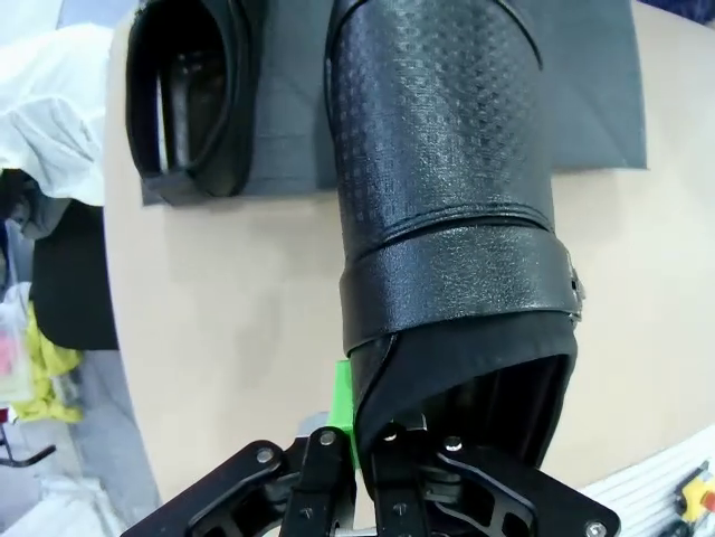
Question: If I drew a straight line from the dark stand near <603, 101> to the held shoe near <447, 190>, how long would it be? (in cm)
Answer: 30.1

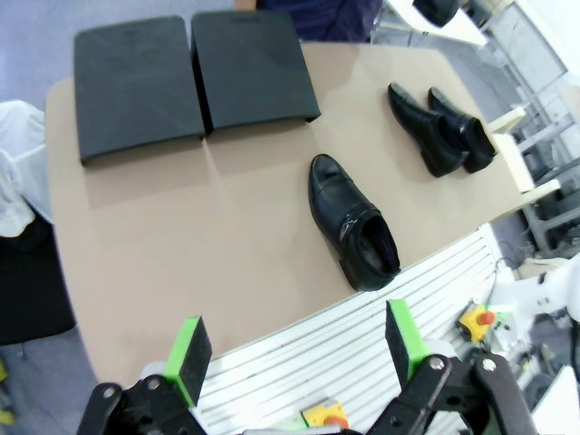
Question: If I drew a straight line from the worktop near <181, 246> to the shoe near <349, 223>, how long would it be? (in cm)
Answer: 27.6

